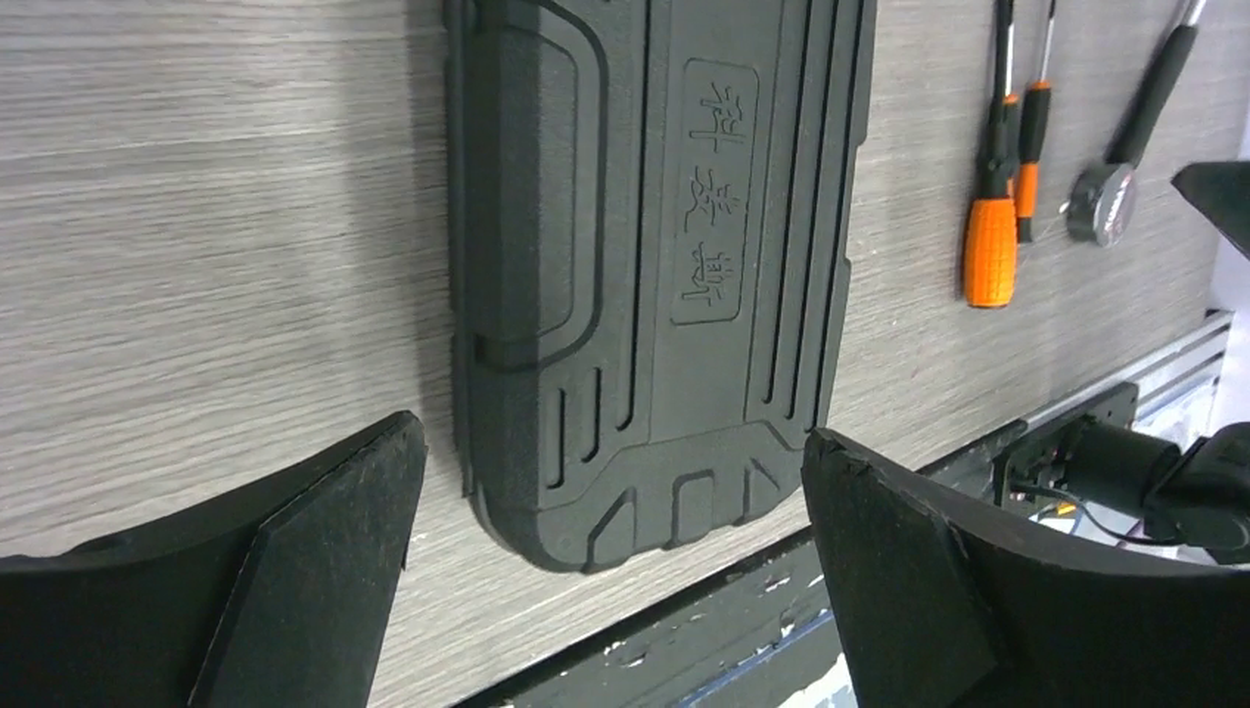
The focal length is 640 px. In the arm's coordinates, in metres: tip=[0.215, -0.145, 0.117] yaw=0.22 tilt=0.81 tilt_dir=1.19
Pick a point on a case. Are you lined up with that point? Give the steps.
Case: at (658, 118)
Where the gripper would land if lowered straight down: (539, 390)
Error right in the picture: about 0.038 m
Error up in the picture: about 0.077 m
Picture right, in the arm's axes = (cos(yaw), sin(yaw)) = (cos(0.22), sin(0.22)) = (0.976, 0.218)
Picture up, in the arm's axes = (-sin(yaw), cos(yaw)) = (-0.218, 0.976)
Move = error right * picture right + error up * picture up = 0.038 * (0.976, 0.218) + 0.077 * (-0.218, 0.976) = (0.020, 0.083) m
Goal = tip + move = (0.215, -0.145) + (0.020, 0.083) = (0.235, -0.062) m
Length of the move = sqrt(0.020^2 + 0.083^2) = 0.085 m
Lined up (within 0.02 m)? 0.085 >= 0.02, so no
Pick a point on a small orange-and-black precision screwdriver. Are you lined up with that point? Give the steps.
Small orange-and-black precision screwdriver: at (1035, 117)
Where the gripper would land if lowered straight down: (539, 390)
Error right in the picture: about 0.345 m
Error up in the picture: about 0.105 m
Picture right, in the arm's axes = (cos(yaw), sin(yaw)) = (cos(0.22), sin(0.22)) = (0.976, 0.218)
Picture up, in the arm's axes = (-sin(yaw), cos(yaw)) = (-0.218, 0.976)
Move = error right * picture right + error up * picture up = 0.345 * (0.976, 0.218) + 0.105 * (-0.218, 0.976) = (0.314, 0.178) m
Goal = tip + move = (0.215, -0.145) + (0.314, 0.178) = (0.529, 0.033) m
Length of the move = sqrt(0.314^2 + 0.178^2) = 0.361 m
Lined up (within 0.02 m)? 0.361 >= 0.02, so no
